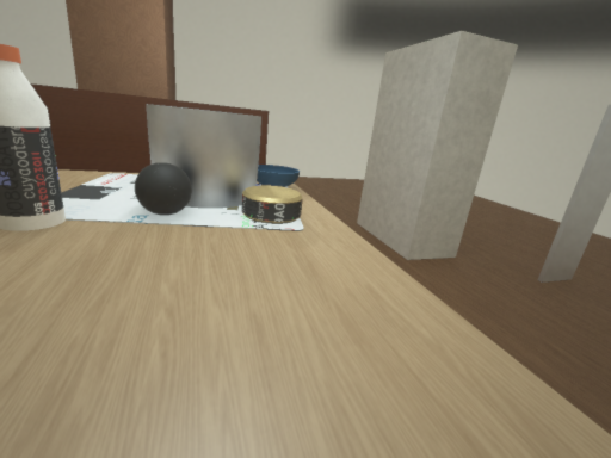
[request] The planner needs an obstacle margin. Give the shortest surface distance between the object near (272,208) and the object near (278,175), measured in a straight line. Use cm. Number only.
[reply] 11.2
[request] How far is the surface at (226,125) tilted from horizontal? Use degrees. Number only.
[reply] 90
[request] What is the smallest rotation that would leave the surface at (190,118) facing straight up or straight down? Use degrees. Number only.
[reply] 90
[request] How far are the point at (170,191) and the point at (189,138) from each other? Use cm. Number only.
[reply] 8.5
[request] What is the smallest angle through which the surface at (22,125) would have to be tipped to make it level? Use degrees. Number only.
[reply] 89
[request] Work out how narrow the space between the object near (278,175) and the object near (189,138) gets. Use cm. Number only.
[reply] 2.9
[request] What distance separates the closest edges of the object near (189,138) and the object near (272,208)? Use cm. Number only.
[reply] 1.7
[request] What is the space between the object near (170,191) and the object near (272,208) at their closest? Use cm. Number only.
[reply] 6.5
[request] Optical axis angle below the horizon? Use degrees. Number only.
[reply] 20
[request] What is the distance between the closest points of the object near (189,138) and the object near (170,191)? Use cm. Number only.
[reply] 0.7
